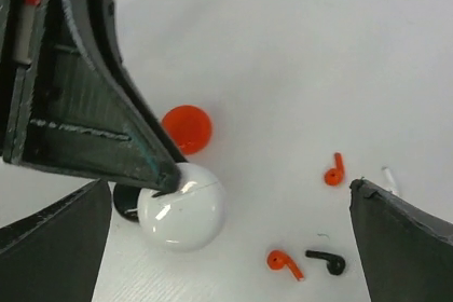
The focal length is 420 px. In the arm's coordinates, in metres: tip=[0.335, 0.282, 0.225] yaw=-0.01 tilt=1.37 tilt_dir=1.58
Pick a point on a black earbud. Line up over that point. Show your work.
Black earbud: at (334, 262)
Going straight down, the gripper lands at: (252, 285)
Gap right in the picture ≈ 0.065 m
Gap up in the picture ≈ 0.015 m
Picture right, in the arm's axes = (cos(yaw), sin(yaw)) = (cos(-0.01), sin(-0.01)) = (1.000, -0.010)
Picture up, in the arm's axes = (-sin(yaw), cos(yaw)) = (0.010, 1.000)
Move = gap right * picture right + gap up * picture up = 0.065 * (1.000, -0.010) + 0.015 * (0.010, 1.000) = (0.065, 0.014) m
Target = tip + move = (0.335, 0.282) + (0.065, 0.014) = (0.400, 0.296) m
Length of the move = sqrt(0.065^2 + 0.014^2) = 0.066 m
Lined up before moving (within 0.02 m)? 0.066 >= 0.02, so no
